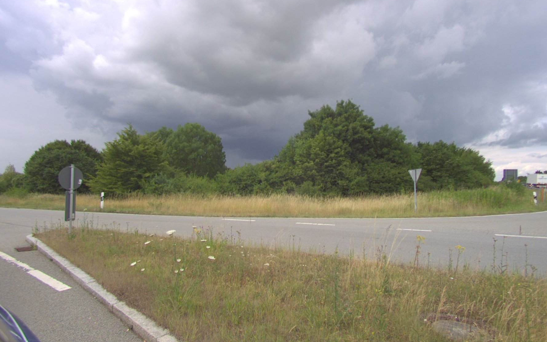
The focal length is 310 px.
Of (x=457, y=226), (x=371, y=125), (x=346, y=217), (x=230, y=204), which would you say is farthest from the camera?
(x=371, y=125)

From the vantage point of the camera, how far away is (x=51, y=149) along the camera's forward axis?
45.0 meters

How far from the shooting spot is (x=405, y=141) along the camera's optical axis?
30303 millimetres

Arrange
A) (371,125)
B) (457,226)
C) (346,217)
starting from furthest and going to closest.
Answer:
(371,125), (346,217), (457,226)

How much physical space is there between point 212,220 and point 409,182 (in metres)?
21.4

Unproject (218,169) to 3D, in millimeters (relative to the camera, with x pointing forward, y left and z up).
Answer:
(33638, 6106, 210)

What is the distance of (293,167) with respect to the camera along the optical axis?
27869 millimetres

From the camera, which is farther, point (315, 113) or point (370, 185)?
point (315, 113)

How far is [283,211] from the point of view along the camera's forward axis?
16.5m

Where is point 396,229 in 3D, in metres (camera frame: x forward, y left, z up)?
(9.91, -3.92, -1.82)

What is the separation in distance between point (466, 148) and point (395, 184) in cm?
2727

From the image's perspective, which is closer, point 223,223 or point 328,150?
point 223,223

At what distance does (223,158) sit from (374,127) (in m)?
16.1

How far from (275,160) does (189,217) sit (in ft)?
63.9

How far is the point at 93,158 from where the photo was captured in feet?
154

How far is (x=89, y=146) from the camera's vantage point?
4838 centimetres

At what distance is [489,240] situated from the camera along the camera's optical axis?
26.5 ft

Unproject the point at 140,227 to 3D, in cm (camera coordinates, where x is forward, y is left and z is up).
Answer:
(1017, 451, -184)

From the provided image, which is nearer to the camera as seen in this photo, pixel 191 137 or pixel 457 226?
pixel 457 226

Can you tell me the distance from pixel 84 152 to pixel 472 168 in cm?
5167

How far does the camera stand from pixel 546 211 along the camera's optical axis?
55.8 feet

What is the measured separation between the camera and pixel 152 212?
15.6m

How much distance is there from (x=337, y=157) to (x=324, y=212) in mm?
12316
